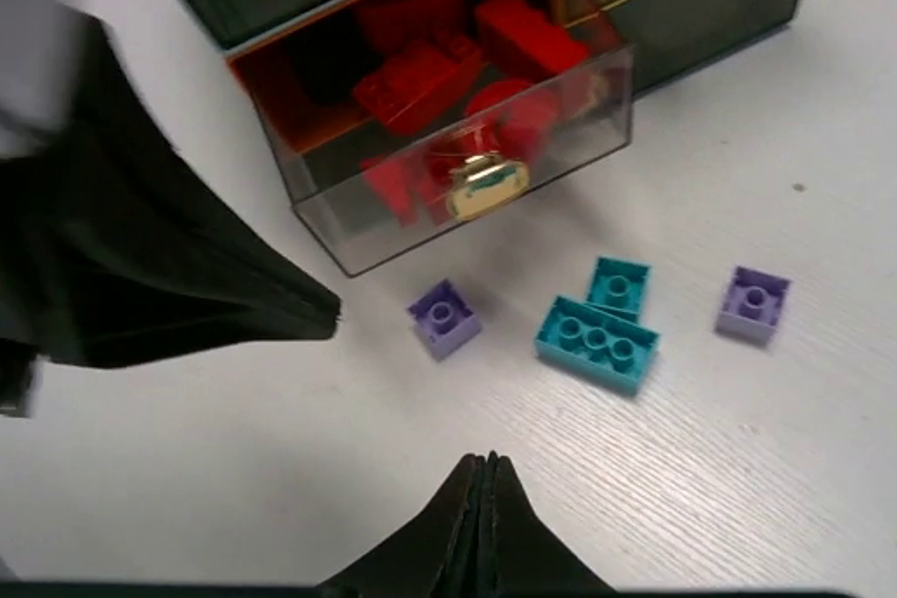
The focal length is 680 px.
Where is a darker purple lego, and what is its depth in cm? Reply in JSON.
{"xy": [448, 321], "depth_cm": 40.0}
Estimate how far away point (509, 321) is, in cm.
41.6
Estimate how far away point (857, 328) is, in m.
0.383
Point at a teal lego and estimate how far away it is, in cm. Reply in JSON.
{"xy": [582, 338], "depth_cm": 39.0}
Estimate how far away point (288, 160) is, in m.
0.371
